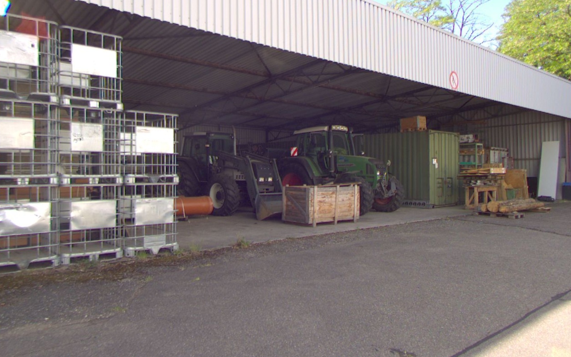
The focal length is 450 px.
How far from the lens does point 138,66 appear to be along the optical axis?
15.0m

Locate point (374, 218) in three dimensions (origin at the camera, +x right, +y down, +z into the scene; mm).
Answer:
(2484, 1088, 13220)

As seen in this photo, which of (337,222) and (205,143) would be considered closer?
(337,222)

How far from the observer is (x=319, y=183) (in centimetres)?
1295

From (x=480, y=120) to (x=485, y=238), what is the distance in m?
18.0

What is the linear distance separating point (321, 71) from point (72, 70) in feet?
33.9

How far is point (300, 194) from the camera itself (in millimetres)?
11536

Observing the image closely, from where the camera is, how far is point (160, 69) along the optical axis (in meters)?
15.5

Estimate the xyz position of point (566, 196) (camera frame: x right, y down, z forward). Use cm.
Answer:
(1349, 82, 2353)

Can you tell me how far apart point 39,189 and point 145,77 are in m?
9.81

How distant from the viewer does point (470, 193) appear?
17260 millimetres

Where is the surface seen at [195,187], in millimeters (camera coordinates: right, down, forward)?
(-3113, 295, 15347)

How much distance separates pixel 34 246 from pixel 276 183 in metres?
8.34

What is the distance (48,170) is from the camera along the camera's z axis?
6.63 metres

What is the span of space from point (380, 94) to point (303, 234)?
14.2 m

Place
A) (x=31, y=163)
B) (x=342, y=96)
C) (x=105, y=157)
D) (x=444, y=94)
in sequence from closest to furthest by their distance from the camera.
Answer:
(x=31, y=163)
(x=105, y=157)
(x=342, y=96)
(x=444, y=94)

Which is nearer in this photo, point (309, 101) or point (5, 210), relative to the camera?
point (5, 210)

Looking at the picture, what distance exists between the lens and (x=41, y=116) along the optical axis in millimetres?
7128

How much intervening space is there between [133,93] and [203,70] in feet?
13.0

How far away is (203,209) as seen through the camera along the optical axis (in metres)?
12.8

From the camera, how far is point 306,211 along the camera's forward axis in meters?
11.3

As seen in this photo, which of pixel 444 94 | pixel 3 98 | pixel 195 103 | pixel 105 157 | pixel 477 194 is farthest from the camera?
pixel 444 94

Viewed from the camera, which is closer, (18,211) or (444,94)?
(18,211)
